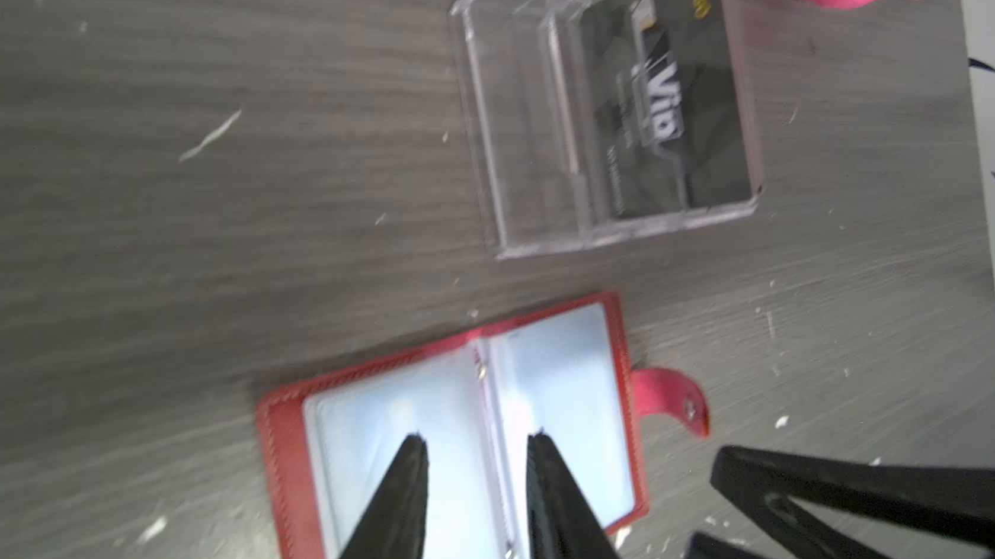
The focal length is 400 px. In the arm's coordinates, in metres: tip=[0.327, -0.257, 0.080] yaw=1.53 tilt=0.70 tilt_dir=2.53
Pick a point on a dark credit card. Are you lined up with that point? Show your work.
Dark credit card: pixel (666, 78)
Spot straight below the gripper: (396, 398)
Gap right in the picture ≈ 0.088 m
Gap up in the picture ≈ 0.113 m
Picture right, in the arm's axes = (cos(yaw), sin(yaw)) = (cos(1.53), sin(1.53)) = (0.041, 0.999)
Picture up, in the arm's axes = (-sin(yaw), cos(yaw)) = (-0.999, 0.041)
Move = gap right × picture right + gap up × picture up = 0.088 × (0.041, 0.999) + 0.113 × (-0.999, 0.041) = (-0.109, 0.093) m
Target = tip + move = (0.327, -0.257) + (-0.109, 0.093) = (0.218, -0.164) m
Distance to move = √((-0.109)² + 0.093²) = 0.143 m
Lined up (within 0.02 m)? 0.143 ≥ 0.02, so no
